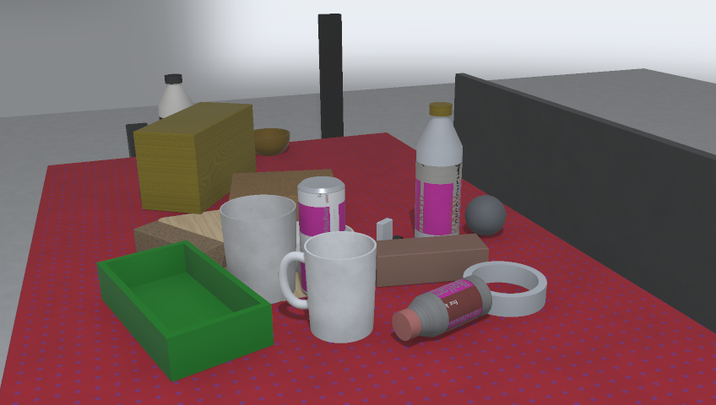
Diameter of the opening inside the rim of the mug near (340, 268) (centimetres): 7.0 centimetres
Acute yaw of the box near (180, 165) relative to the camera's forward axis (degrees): 14 deg
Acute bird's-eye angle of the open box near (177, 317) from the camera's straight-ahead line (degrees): 36 deg
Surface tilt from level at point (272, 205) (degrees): 88 deg
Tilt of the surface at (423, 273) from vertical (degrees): 0 deg
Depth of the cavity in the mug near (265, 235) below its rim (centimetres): 9.8 centimetres
